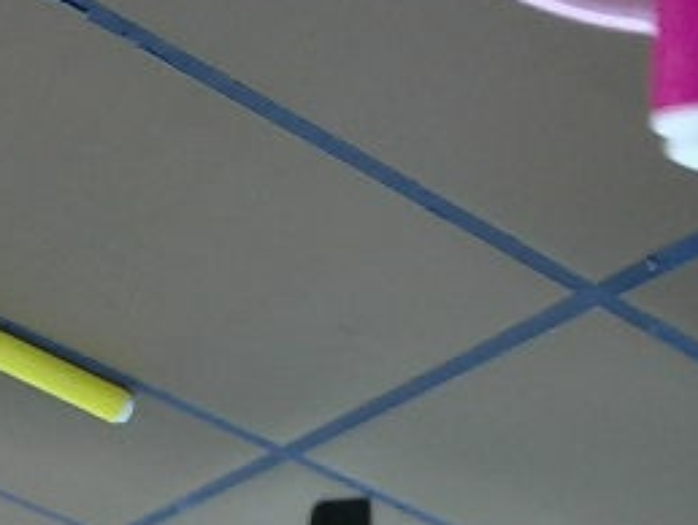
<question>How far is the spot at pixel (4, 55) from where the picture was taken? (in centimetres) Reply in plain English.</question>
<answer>The distance from the camera to the spot at pixel (4, 55) is 40.3 centimetres.</answer>
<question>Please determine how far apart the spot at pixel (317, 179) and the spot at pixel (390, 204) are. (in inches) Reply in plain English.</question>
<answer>A string stretched from the spot at pixel (317, 179) to the spot at pixel (390, 204) would measure 1.0 inches.</answer>
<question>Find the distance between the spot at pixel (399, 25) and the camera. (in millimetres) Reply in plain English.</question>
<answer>From where the picture was taken, the spot at pixel (399, 25) is about 342 millimetres away.</answer>
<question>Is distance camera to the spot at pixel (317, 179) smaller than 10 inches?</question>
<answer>nope</answer>
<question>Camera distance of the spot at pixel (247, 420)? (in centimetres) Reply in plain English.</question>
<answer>Along the camera's viewing axis, the spot at pixel (247, 420) is 60.8 centimetres out.</answer>
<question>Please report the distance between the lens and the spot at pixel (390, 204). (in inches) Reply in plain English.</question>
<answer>Relative to the camera, the spot at pixel (390, 204) sits at a depth of 16.5 inches.</answer>
